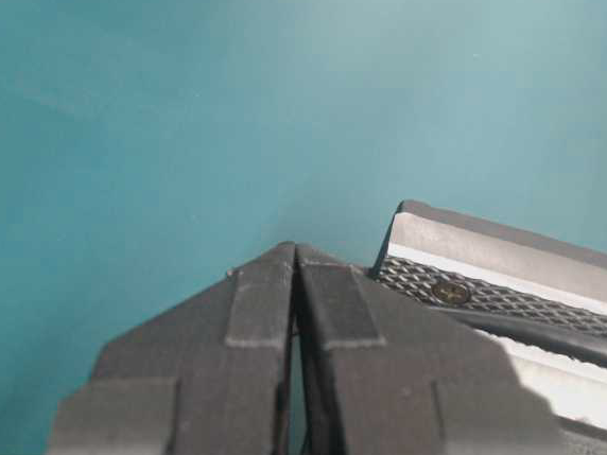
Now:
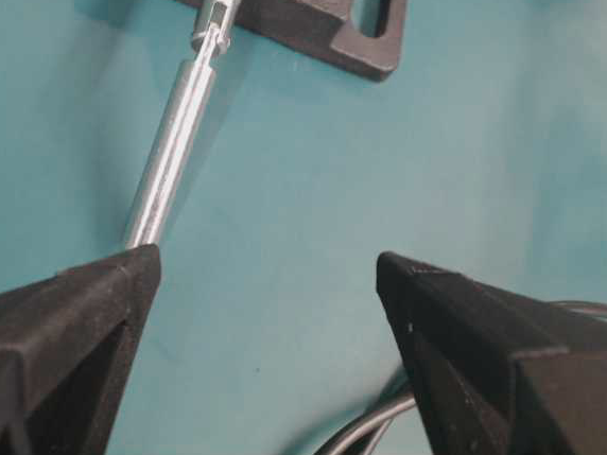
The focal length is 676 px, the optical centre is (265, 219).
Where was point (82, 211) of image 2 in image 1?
out of view
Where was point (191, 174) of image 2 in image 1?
out of view
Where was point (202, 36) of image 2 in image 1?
out of view
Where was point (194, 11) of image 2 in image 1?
out of view
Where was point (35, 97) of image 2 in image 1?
out of view
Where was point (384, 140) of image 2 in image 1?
out of view
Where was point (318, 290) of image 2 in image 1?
out of view
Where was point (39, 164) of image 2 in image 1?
out of view
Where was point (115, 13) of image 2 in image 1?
out of view
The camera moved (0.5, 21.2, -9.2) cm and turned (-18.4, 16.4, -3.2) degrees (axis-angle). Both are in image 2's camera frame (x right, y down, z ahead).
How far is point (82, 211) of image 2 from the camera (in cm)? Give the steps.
In image 1: out of view, so can't triangulate
Depth by eye ≈ 21.7 cm
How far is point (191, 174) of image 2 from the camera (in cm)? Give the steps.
In image 1: out of view, so can't triangulate
Depth by eye ≈ 23.7 cm
